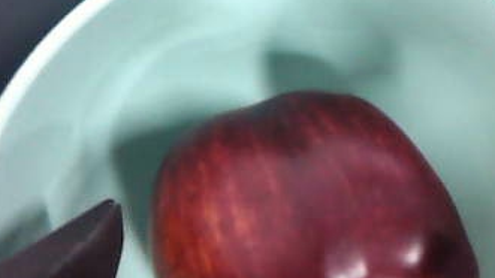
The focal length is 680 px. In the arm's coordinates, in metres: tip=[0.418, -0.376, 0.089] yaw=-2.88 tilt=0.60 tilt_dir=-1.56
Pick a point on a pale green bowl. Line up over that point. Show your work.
Pale green bowl: pixel (253, 12)
Going straight down, the gripper lands at: (341, 214)
Offset right in the picture ≈ -0.016 m
Offset up in the picture ≈ 0.046 m
Picture right, in the arm's axes = (cos(yaw), sin(yaw)) = (cos(-2.88), sin(-2.88)) = (-0.966, -0.259)
Picture up, in the arm's axes = (-sin(yaw), cos(yaw)) = (0.259, -0.966)
Move = offset right × picture right + offset up × picture up = -0.016 × (-0.966, -0.259) + 0.046 × (0.259, -0.966) = (0.027, -0.040) m
Goal = tip + move = (0.418, -0.376) + (0.027, -0.040) = (0.445, -0.416) m
Length of the move = √(0.027² + (-0.040)²) = 0.048 m
Lined up to begin with (within 0.02 m)? 0.048 ≥ 0.02, so no
